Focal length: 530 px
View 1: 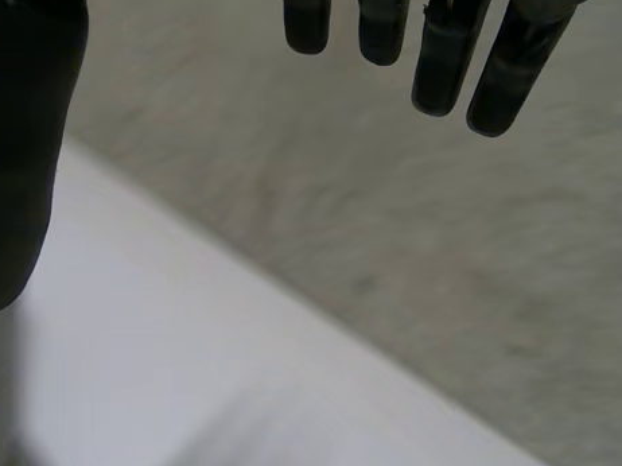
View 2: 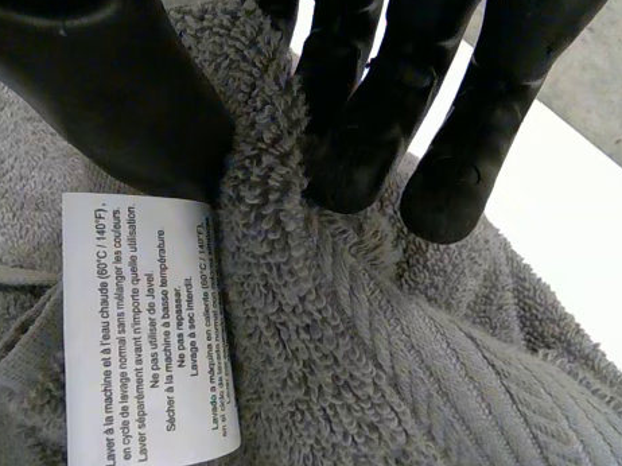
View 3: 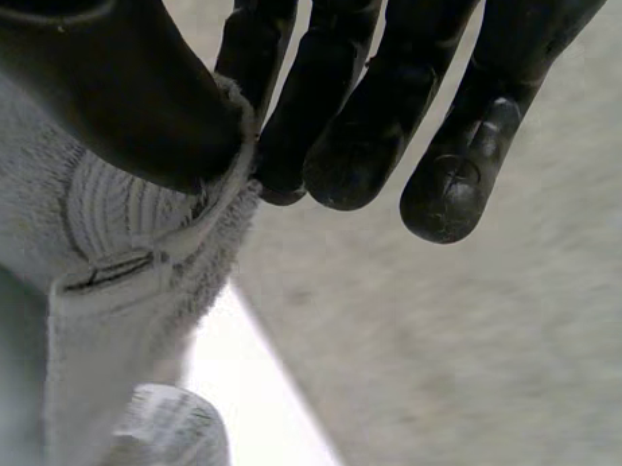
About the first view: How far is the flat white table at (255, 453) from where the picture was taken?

44.7 cm

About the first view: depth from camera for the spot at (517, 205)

64.0 cm

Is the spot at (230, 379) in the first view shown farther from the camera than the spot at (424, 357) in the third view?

no

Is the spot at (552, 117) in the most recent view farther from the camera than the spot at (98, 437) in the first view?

yes

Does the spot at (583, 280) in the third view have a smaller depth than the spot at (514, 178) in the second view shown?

no

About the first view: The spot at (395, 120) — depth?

66.8 cm

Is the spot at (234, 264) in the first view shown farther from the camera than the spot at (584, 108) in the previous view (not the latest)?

yes

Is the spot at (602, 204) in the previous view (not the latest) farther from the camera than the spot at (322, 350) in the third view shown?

no

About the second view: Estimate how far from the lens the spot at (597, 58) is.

58.6 cm

